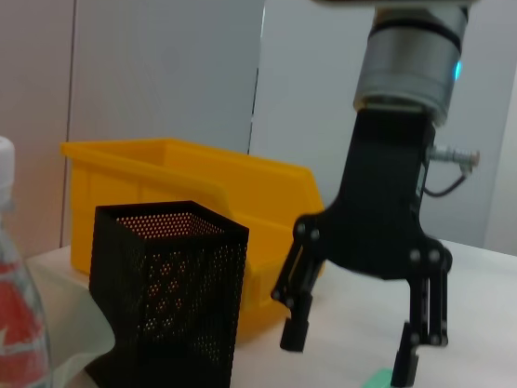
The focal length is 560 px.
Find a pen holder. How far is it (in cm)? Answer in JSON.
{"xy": [167, 269], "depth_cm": 31.5}
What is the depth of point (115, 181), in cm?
47.7
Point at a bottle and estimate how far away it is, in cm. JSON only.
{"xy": [20, 357], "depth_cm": 18.0}
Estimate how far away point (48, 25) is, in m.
0.527
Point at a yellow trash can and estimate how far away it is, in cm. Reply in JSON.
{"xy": [260, 193], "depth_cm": 55.3}
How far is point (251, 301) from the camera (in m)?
0.409
